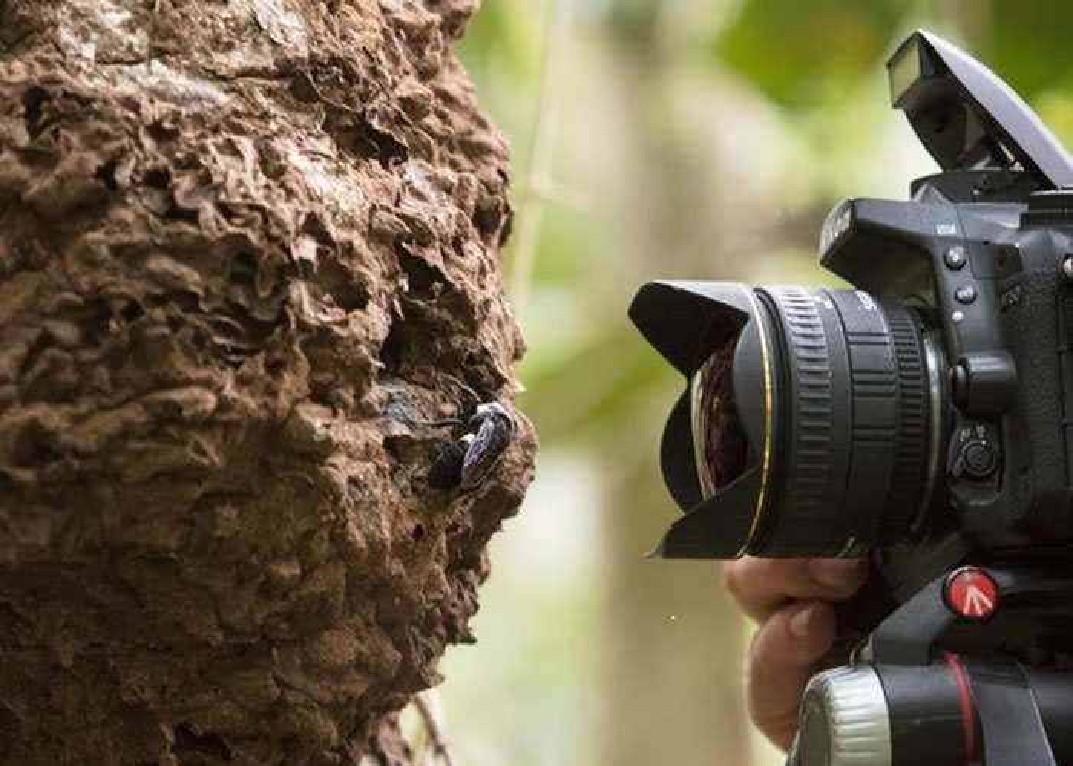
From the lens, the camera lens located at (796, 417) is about 671 mm away.
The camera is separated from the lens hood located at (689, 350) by 725 mm.
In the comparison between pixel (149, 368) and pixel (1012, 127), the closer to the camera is pixel (149, 368).
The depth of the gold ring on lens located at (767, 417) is 671 mm.
